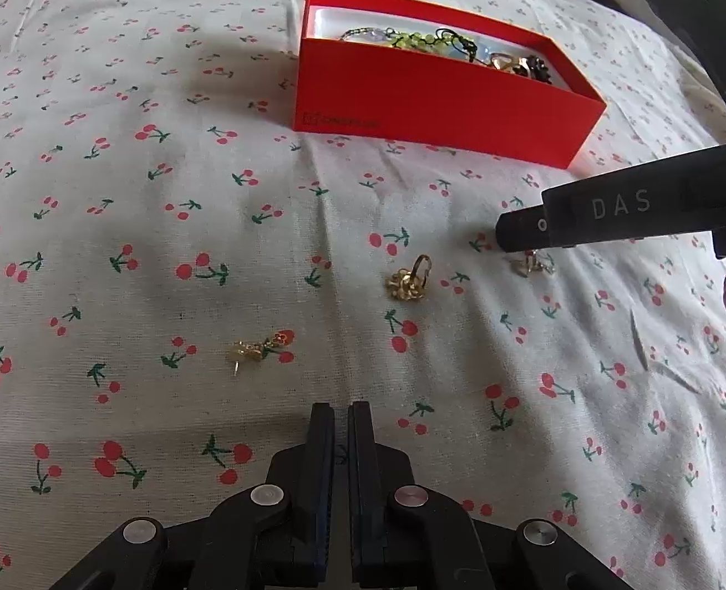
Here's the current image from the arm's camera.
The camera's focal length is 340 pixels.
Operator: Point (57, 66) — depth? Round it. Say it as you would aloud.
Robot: Twenty-one centimetres
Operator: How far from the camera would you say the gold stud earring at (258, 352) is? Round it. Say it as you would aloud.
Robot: Thirteen centimetres
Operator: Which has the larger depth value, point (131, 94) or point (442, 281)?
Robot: Point (131, 94)
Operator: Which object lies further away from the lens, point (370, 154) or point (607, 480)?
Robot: Point (370, 154)
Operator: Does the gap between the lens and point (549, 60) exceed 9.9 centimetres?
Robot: Yes
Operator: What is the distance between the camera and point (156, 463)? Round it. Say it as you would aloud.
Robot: Ten centimetres
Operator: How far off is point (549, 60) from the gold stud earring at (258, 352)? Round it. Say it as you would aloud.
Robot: Twenty-eight centimetres
